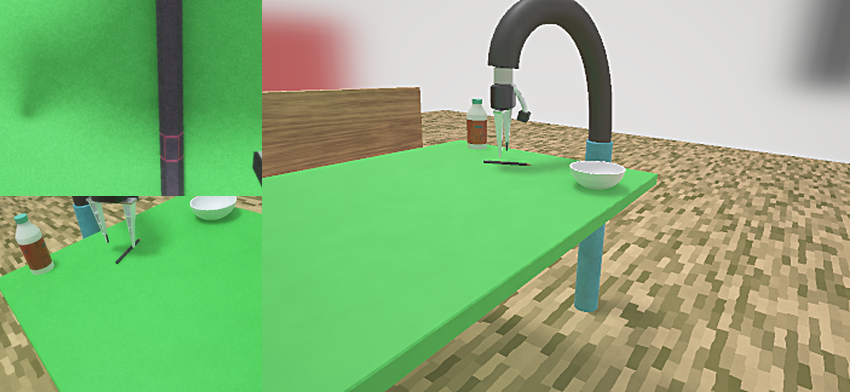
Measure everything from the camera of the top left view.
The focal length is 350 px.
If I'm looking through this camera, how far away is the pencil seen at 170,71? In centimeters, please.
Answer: 11.0 cm.
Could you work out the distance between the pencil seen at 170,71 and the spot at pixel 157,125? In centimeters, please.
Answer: 2.3 cm.
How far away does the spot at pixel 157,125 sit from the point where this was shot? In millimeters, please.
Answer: 125 mm.
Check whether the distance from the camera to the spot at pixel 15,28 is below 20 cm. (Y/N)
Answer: Y.
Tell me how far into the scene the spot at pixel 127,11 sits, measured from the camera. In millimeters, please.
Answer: 113 mm.
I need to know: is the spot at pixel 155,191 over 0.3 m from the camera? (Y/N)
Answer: N.
